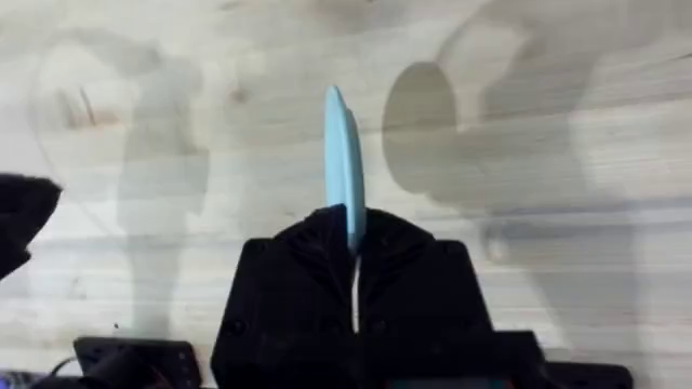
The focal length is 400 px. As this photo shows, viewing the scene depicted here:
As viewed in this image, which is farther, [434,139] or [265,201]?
[265,201]

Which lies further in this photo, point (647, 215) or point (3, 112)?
point (3, 112)

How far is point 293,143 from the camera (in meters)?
0.40

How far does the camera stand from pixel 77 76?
45.3 cm

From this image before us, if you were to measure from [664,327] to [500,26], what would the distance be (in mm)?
304

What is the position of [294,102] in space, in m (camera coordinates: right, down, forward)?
(-0.055, -0.086, 0.390)

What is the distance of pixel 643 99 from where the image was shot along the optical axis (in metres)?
0.31

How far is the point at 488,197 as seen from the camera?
36.4 cm

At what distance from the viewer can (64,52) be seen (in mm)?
448

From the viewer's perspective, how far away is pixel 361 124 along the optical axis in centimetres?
37.7

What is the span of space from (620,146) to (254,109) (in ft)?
1.09

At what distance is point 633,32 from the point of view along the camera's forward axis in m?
0.30

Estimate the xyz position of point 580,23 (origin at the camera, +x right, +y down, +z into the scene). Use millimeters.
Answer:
(178, -129, 307)

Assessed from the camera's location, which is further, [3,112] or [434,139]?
[3,112]

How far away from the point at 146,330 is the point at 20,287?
8.76 inches

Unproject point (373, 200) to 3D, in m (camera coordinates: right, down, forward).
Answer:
(0.023, 0.012, 0.396)

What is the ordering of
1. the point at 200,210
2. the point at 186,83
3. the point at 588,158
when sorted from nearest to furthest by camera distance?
the point at 588,158
the point at 186,83
the point at 200,210

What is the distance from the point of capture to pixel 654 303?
0.35 metres

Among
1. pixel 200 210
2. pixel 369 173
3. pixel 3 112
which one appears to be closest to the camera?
pixel 369 173

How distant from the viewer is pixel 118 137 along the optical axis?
0.46 meters

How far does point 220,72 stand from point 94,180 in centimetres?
23.0

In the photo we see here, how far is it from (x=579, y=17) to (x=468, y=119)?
0.11 metres

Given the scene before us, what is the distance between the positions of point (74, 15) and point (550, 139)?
50.4cm
